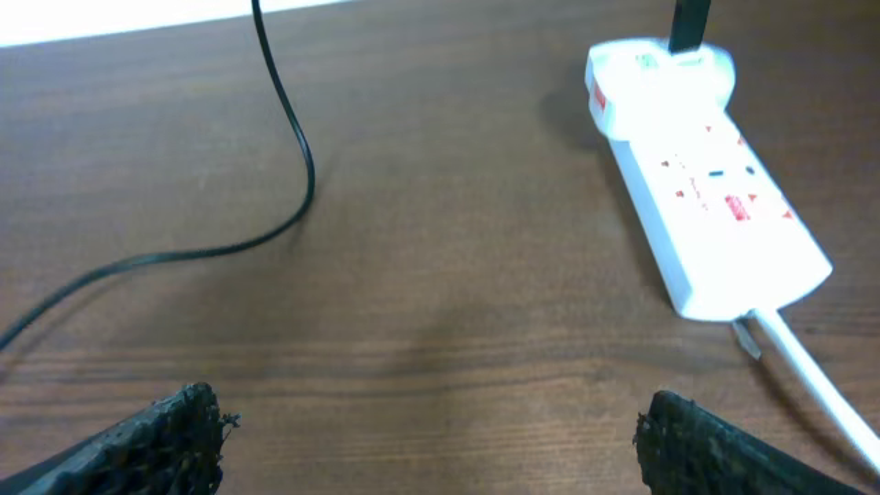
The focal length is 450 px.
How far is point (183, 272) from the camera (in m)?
0.261
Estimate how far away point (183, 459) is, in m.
0.082
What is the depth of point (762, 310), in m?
0.195
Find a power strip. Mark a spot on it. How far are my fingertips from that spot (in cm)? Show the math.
Where the fingertips would meet: at (435, 410), depth: about 9.5 cm
Power strip: at (740, 259), depth: about 19.8 cm
Ahead = object depth - fingertip depth = 19.8 - 9.5 = 10.3 cm
Right of the fingertips: about 13.6 cm
Down from the fingertips: about -2.9 cm
Total distance = sqrt(ahead^2 + right^2 + down^2) = sqrt(10.3^2 + 13.6^2 + (-2.9)^2) = 17.3 cm
